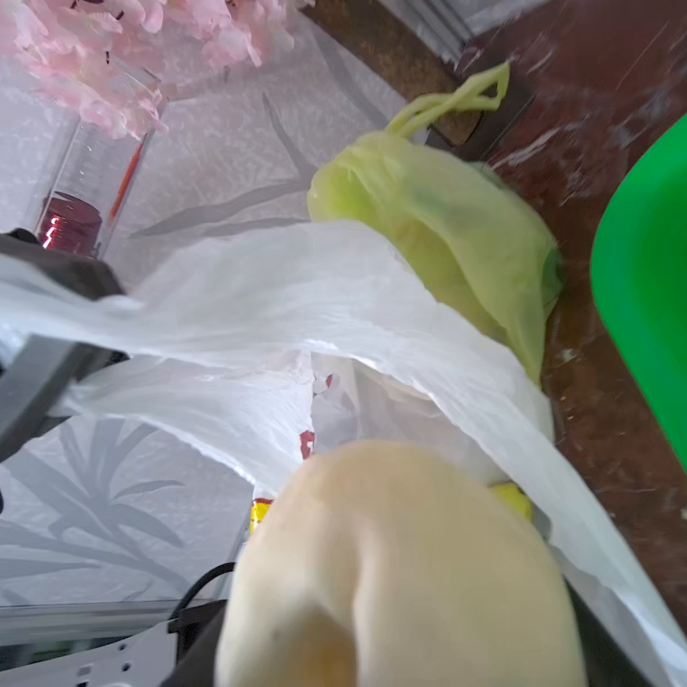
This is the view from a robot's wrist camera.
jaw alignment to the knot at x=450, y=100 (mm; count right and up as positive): (36, 114)
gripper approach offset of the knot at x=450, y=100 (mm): 291
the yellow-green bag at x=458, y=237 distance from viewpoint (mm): 271
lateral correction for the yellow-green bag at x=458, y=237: right
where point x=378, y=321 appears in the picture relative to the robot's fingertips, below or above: above
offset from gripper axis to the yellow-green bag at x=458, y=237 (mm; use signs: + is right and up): (38, 30)
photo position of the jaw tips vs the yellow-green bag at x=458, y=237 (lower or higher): lower
